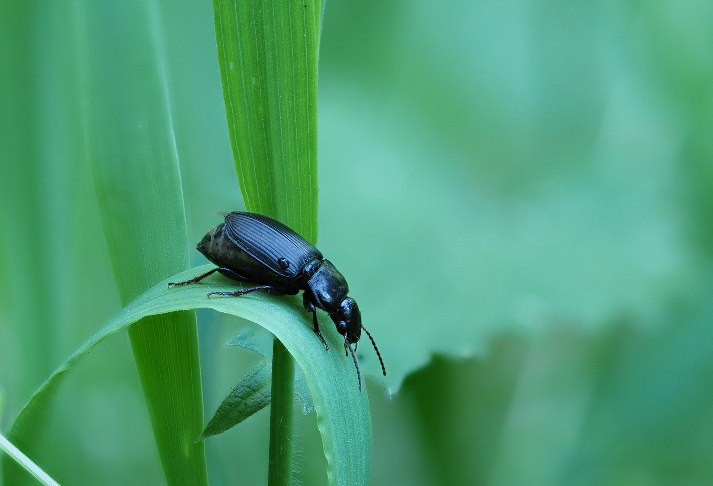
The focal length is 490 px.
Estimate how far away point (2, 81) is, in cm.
4.8
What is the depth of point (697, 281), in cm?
5.6
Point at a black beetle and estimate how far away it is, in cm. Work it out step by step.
Location: (282, 271)
Endpoints: (213, 228), (384, 367)
Span in pixels = sqrt((384 - 213)**2 + (367 - 228)**2) = 220 px
Actual span ~ 1.8 cm
Distance = focal length * actual span / span in pixels = 490 * 1.8 / 220 = 4.0 cm
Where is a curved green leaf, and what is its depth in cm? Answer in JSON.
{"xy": [242, 400], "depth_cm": 3.4}
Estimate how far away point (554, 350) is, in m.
0.06
